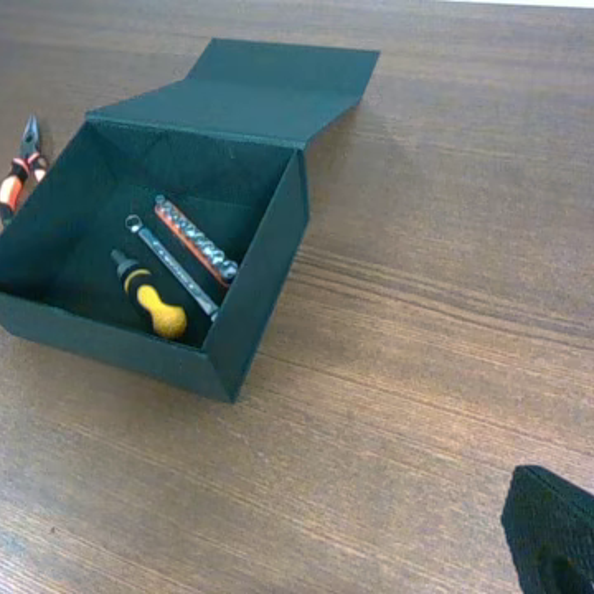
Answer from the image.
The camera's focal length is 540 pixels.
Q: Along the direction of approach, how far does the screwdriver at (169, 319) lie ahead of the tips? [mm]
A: 282mm.
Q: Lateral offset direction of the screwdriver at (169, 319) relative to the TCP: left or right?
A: Left.
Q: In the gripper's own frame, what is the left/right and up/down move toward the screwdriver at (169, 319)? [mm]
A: 59mm to the left, then 110mm down.
